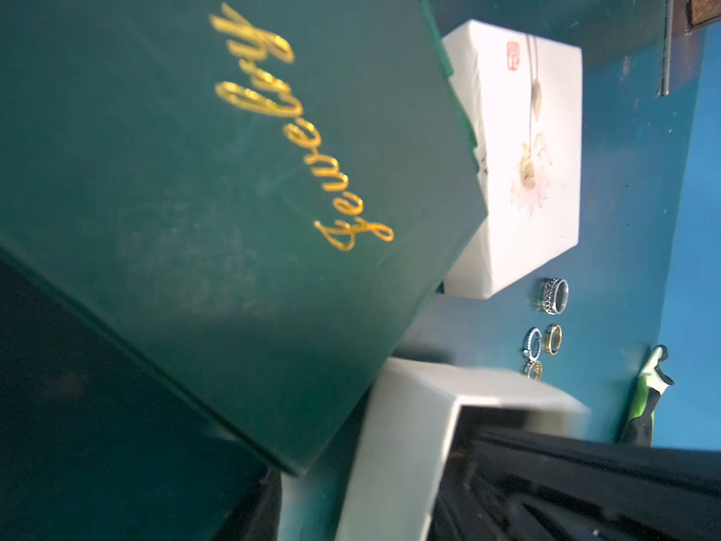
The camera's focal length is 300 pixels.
The side-to-side move that centers the gripper on the white box near x=499, y=59 is forty-eight millimetres right.
Moving straight along its axis, the tool tip reaches the level of the white box near x=499, y=59 after fifty-eight millimetres.
Depth aside, aligning with the green Jewelry box near x=214, y=166 needs a move of twenty-one millimetres left and eighty-two millimetres up.
From the hand camera's perspective, the white box near x=499, y=59 is offset from the gripper centerline by one hundred five millimetres up.
In camera coordinates, the green Jewelry box near x=214, y=166 has a depth of forty-six millimetres.
